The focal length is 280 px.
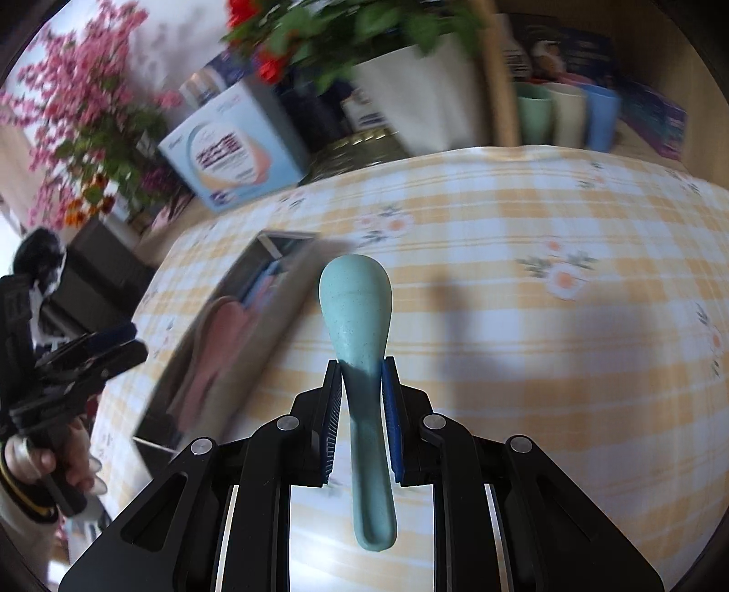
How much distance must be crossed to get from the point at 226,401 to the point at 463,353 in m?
0.192

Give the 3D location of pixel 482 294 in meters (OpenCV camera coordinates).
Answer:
(0.096, -0.006, 0.206)

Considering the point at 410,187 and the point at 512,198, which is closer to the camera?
the point at 512,198

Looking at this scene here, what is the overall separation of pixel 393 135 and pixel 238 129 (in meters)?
0.299

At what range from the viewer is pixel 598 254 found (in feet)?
0.587

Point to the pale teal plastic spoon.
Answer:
[358, 318]

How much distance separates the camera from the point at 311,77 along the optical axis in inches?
10.17

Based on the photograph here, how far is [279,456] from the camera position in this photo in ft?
0.214

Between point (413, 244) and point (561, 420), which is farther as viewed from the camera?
point (413, 244)

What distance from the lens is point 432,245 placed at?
25.3 cm

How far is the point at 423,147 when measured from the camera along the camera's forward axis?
0.339m

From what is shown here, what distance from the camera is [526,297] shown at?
189mm

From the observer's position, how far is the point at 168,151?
1.460ft

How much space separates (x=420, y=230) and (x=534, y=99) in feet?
0.776

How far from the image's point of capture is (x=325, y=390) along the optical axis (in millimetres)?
98

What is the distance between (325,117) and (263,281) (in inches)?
16.40

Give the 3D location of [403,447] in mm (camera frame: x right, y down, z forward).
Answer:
(13, 42, 73)

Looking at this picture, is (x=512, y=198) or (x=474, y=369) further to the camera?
(x=512, y=198)
